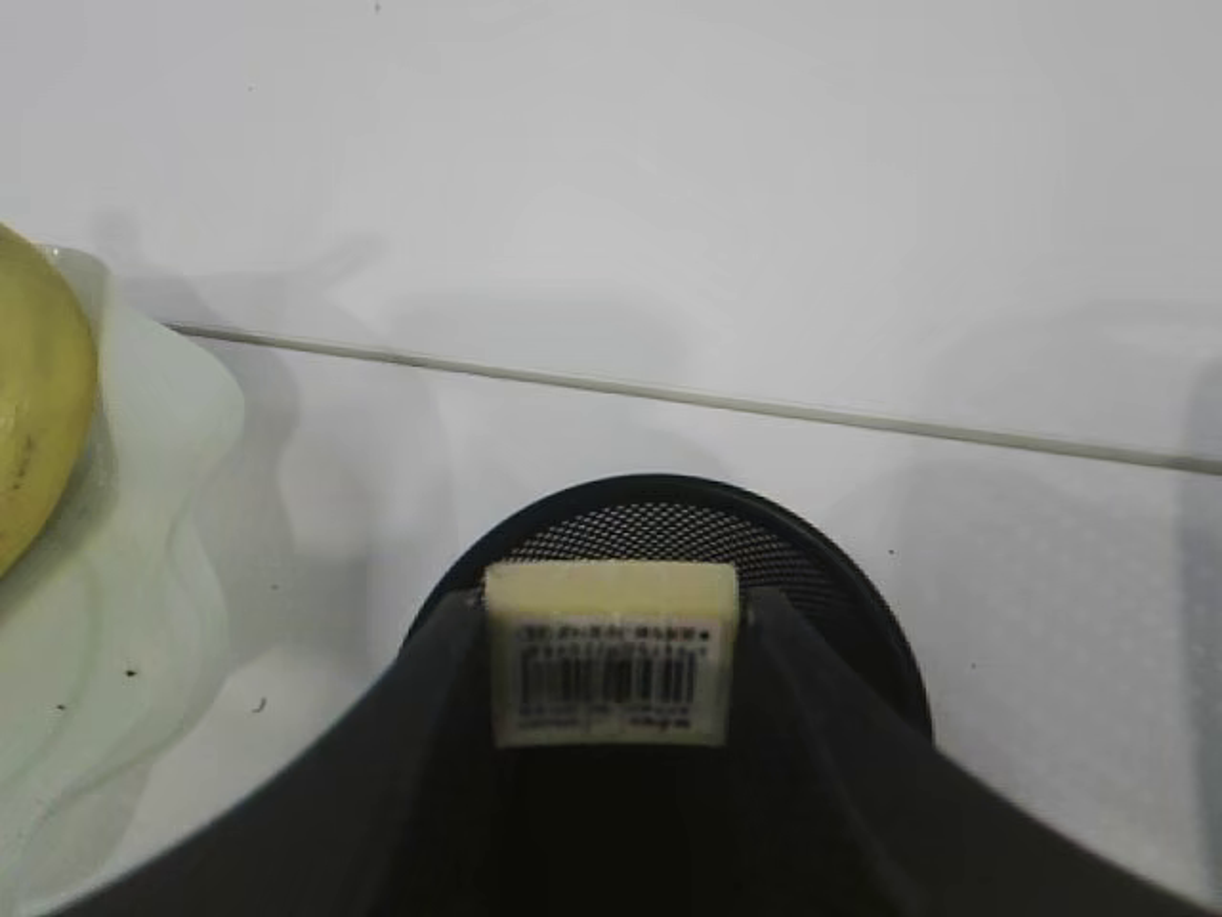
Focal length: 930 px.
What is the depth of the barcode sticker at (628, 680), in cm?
11.2
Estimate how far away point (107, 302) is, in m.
0.262
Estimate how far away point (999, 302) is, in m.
0.296
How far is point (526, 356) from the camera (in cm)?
30.4
